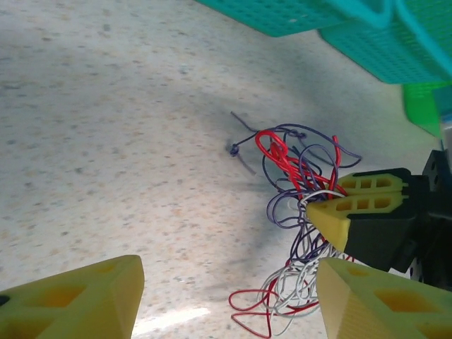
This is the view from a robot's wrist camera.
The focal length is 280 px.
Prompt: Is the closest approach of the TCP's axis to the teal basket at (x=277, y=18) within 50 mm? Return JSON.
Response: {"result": false}

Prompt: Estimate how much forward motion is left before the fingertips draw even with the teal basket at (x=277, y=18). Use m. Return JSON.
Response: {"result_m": 0.218}

